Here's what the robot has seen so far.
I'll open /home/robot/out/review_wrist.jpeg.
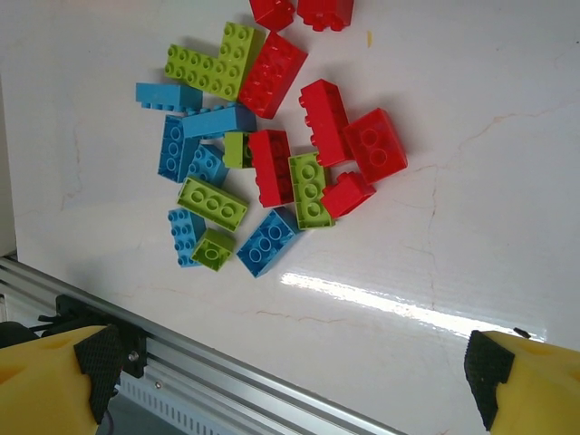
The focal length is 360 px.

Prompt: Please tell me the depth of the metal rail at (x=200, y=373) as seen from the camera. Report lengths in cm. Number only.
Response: 42.8

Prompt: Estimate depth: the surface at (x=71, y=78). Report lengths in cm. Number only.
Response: 46.5

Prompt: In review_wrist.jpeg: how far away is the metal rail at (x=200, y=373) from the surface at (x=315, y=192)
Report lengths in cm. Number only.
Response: 27.7

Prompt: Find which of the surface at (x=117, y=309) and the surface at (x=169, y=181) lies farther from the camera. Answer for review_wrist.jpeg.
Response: surface at (x=117, y=309)

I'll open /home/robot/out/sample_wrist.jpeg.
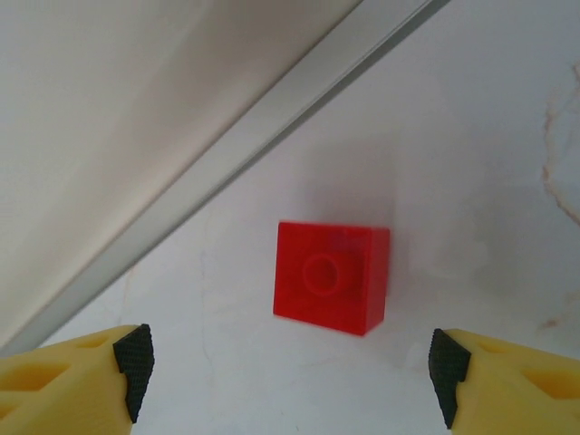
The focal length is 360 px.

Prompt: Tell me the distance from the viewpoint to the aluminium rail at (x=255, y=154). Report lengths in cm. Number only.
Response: 15.8

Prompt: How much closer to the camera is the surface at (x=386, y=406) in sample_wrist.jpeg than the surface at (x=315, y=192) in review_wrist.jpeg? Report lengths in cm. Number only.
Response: 17.5

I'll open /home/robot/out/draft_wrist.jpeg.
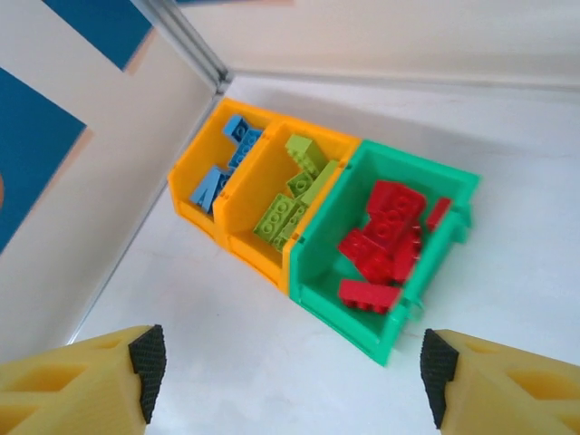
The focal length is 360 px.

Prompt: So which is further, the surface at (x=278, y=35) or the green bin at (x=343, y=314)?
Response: surface at (x=278, y=35)

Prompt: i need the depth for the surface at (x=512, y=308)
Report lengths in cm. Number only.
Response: 31.5

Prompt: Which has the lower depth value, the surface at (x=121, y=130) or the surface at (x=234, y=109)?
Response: surface at (x=234, y=109)

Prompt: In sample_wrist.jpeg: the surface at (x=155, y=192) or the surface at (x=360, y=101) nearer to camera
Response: surface at (x=360, y=101)

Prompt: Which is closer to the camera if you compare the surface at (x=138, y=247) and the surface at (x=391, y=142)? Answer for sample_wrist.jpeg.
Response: surface at (x=391, y=142)

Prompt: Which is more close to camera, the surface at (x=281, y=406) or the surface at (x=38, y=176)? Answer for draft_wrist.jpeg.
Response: surface at (x=281, y=406)

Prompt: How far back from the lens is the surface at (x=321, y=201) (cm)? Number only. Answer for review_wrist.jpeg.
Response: 27.8

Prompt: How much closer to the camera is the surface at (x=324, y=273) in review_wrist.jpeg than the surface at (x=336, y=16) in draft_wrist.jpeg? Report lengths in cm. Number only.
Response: 14.2

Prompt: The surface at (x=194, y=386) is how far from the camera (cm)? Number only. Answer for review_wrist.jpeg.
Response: 43.6

